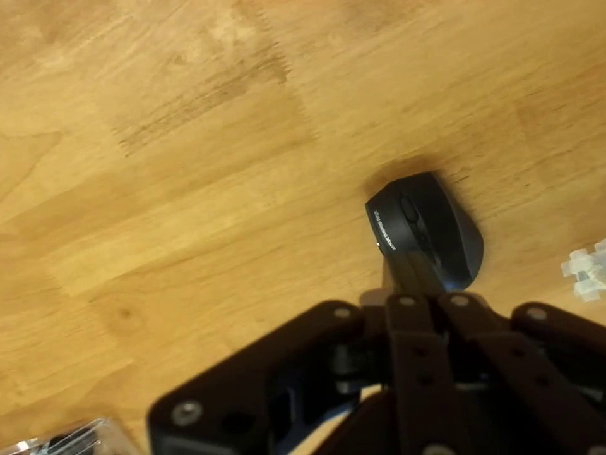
> Is the camera closer to the point at (338, 162) than to the point at (27, 409)?
yes
> Which is farther away in this picture, the point at (28, 313) or the point at (103, 33)?
point at (28, 313)
> From where this photo was taken, how far away is the point at (451, 62) in inches? Just the number.
12.0
> Estimate the distance between the camera and the point at (244, 242). (in inches) Just the number.
14.4
